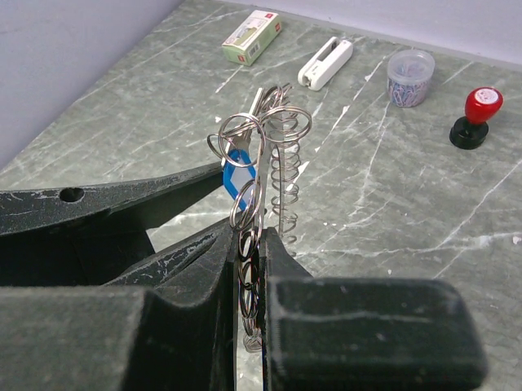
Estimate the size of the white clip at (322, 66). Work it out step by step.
Actual size ≈ 10.2 cm
Edges: (304, 85), (347, 40)
Size in the image = √((347 - 304)² + (85 - 40)²) = 62 px
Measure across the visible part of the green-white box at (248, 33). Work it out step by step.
Actual size ≈ 6.3 cm
Edges: (240, 25), (265, 48)
Size in the image = √((265 - 240)² + (48 - 25)²) = 34 px
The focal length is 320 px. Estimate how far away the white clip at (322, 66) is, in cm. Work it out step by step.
Depth = focal length × actual size / size in the image = 320 × 10.2 / 62 = 52.6 cm
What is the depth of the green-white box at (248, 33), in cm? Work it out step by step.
Depth = focal length × actual size / size in the image = 320 × 6.3 / 34 = 59.3 cm
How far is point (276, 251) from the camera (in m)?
0.107
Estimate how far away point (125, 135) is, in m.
0.568
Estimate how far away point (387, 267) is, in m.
0.365
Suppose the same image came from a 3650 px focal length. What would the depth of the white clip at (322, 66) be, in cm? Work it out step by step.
Depth = focal length × actual size / size in the image = 3650 × 10.2 / 62 = 600.5 cm
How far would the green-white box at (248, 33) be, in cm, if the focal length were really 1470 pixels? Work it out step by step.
Depth = focal length × actual size / size in the image = 1470 × 6.3 / 34 = 272.4 cm
